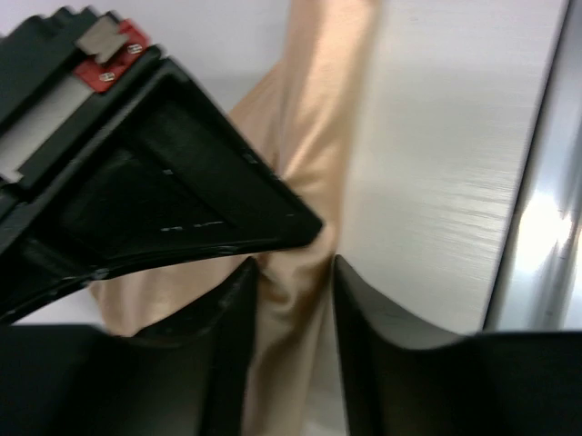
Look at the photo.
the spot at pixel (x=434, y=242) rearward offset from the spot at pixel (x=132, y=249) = 0.035 metres
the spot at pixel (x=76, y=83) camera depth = 0.085 metres
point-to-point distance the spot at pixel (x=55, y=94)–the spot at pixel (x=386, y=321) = 0.096 metres
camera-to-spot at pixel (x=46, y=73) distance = 0.081 metres
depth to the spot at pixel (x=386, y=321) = 0.085 metres
